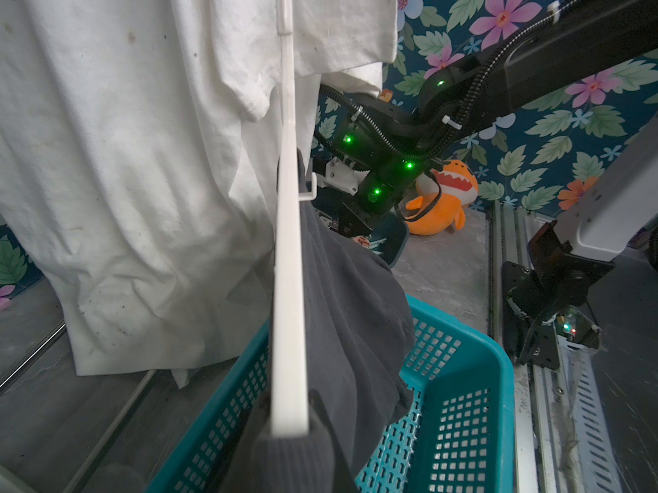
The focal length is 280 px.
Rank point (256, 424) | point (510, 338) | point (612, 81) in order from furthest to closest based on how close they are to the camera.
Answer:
1. point (612, 81)
2. point (510, 338)
3. point (256, 424)

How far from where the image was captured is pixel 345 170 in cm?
40.1

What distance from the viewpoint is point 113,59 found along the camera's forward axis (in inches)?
8.16

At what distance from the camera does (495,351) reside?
0.354m

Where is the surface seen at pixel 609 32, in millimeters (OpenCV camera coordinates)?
(223, -162, 256)

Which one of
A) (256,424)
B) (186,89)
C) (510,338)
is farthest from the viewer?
(510,338)

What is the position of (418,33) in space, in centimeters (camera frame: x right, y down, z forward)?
(18.5, -42.6, 62.0)

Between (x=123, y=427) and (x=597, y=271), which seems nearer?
(x=123, y=427)

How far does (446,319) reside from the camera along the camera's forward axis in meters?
0.371

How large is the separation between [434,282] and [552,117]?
1.350 feet

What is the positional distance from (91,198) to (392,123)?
1.125 ft

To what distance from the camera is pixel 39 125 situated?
0.738 ft

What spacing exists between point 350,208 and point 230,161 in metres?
0.197

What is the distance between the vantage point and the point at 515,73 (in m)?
0.281

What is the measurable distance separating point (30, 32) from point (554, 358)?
72.3 centimetres

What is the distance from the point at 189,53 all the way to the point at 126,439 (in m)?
0.393

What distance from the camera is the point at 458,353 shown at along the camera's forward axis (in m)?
0.379

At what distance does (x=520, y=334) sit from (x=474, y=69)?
0.391 meters

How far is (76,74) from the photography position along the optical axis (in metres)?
0.198

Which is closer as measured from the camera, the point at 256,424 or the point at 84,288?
the point at 256,424

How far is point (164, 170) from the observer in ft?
0.899

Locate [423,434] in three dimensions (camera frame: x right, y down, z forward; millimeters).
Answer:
(117, 224, 366)

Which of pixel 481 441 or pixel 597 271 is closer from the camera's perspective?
pixel 481 441
